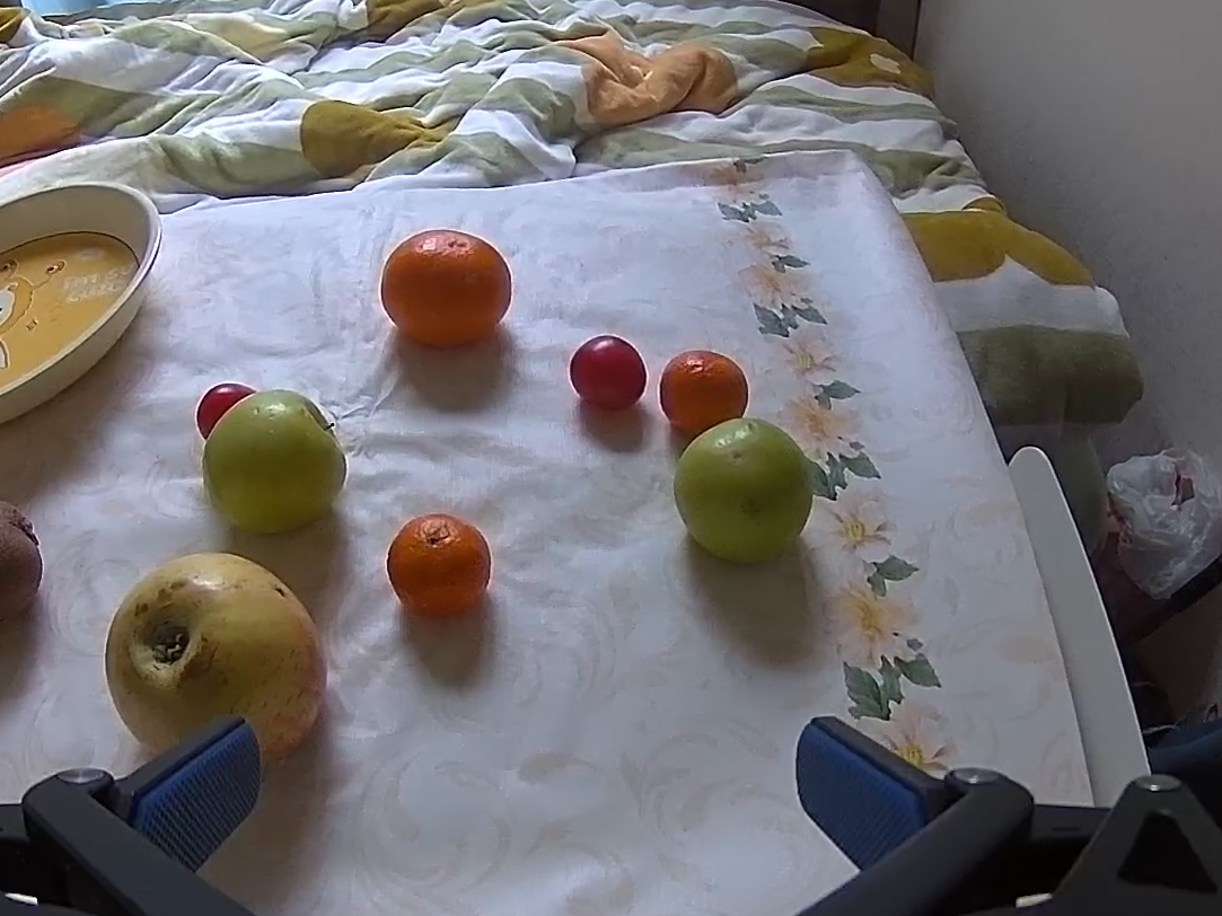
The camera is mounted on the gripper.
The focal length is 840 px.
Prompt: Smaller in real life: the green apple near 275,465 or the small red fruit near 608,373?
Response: the small red fruit

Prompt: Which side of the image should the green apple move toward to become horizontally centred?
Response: right

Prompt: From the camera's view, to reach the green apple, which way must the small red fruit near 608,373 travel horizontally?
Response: left

